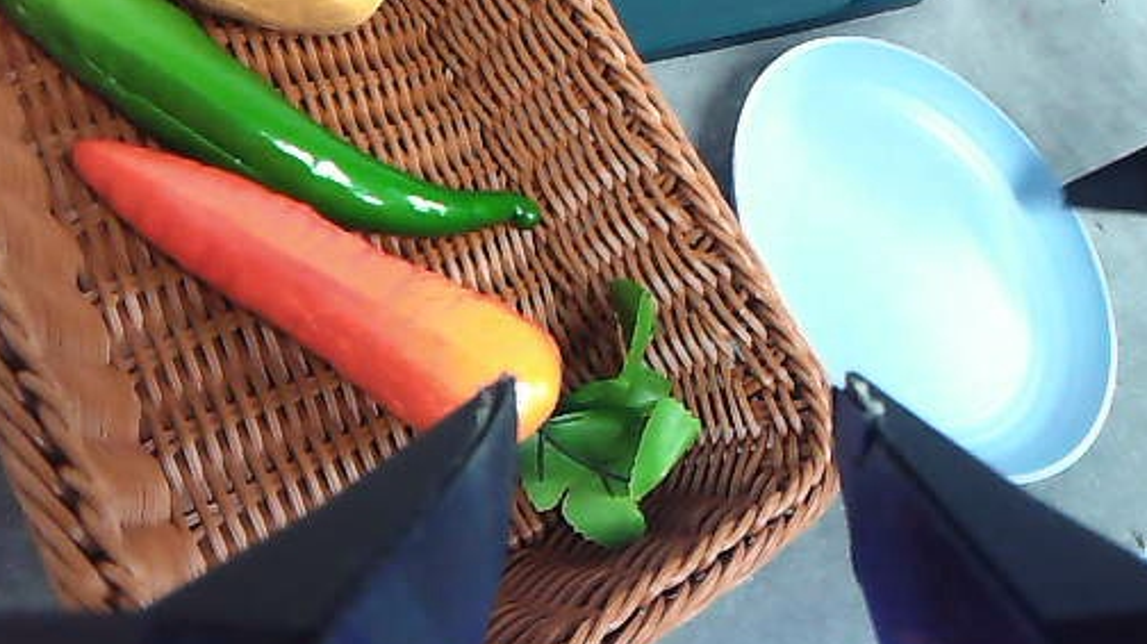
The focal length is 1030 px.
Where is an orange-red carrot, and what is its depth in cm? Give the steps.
Position in the image: (417, 337)
Endpoints: (91, 185), (552, 408)
Size in pixels = √((552 - 91)² + (408 - 185)²) = 512 px
Actual size ≈ 13.6 cm
Depth = focal length × actual size / size in pixels = 1030 × 13.6 / 512 = 27.4 cm
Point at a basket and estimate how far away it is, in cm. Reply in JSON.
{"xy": [164, 428], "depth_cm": 26.4}
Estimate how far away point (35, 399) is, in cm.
20.8
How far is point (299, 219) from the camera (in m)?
0.28
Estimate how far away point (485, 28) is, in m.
0.35
